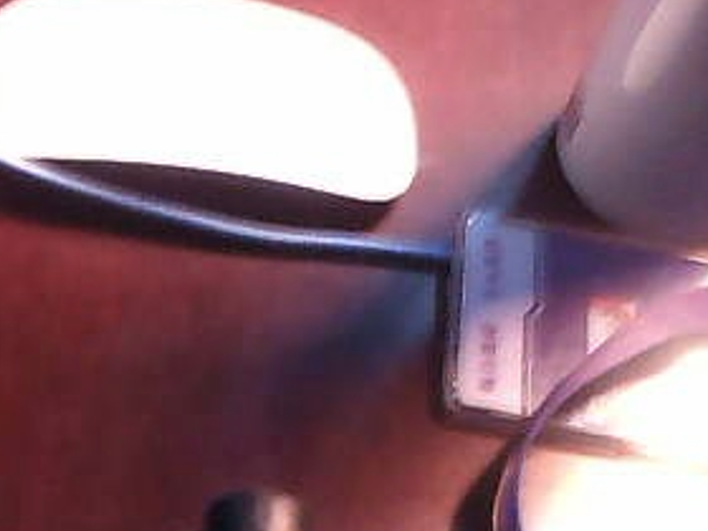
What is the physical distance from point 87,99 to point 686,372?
159 millimetres

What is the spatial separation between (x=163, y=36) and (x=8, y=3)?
0.153ft

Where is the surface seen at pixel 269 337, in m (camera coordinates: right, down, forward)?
(-0.020, 0.017, 0.265)

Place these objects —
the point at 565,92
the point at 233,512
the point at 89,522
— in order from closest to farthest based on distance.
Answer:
the point at 233,512 < the point at 89,522 < the point at 565,92

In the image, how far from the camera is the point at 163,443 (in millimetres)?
241

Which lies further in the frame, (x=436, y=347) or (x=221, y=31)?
(x=221, y=31)

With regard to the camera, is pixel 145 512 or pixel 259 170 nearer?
pixel 145 512

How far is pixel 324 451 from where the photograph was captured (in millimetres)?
249

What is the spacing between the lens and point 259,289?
0.896 ft

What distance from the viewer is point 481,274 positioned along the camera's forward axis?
0.933ft

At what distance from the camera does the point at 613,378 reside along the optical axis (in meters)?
0.271

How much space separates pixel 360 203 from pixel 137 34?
0.072 m

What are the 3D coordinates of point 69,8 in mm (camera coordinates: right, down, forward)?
(-73, -65, 302)

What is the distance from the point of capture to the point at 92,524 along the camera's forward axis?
0.226 meters

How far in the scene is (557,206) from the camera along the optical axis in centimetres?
31.2

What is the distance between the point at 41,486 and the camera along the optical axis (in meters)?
0.229

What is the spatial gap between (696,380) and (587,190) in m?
0.061

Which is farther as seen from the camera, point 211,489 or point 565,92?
point 565,92

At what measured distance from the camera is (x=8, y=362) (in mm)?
246

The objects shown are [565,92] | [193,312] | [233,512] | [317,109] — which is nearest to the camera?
[233,512]

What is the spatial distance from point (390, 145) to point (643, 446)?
9.9 centimetres

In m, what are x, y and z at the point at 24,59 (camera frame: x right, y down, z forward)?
(-0.081, -0.050, 0.290)

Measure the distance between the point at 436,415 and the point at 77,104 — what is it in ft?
0.376
